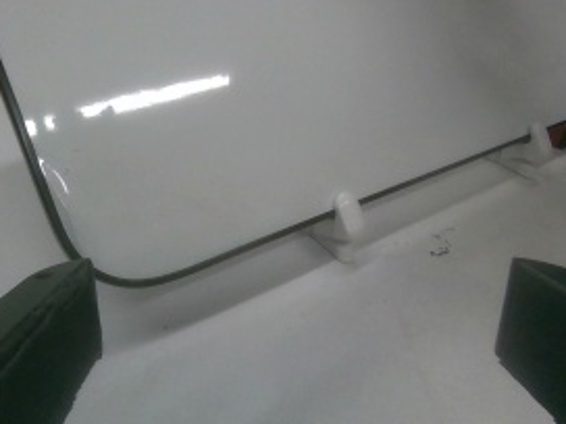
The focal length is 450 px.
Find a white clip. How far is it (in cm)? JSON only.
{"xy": [336, 233], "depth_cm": 22.3}
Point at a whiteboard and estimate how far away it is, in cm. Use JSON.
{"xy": [211, 111], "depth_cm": 18.8}
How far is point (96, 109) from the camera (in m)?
0.17
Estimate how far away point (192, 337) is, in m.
0.19
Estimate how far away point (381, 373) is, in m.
0.18
